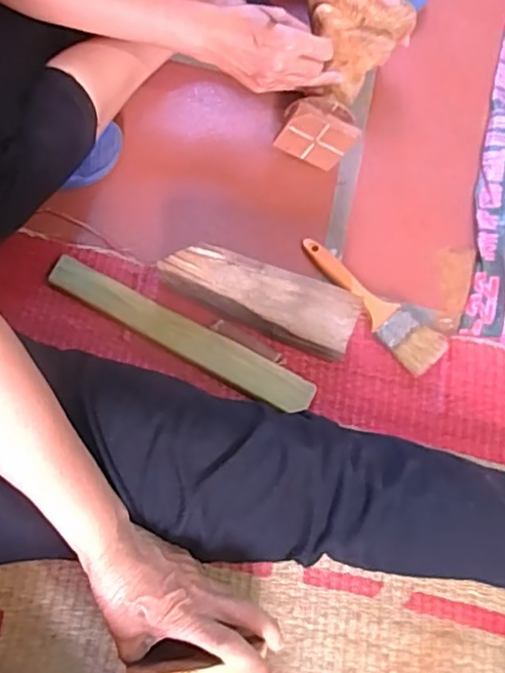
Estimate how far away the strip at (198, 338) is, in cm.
61.6
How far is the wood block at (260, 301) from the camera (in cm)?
61.3
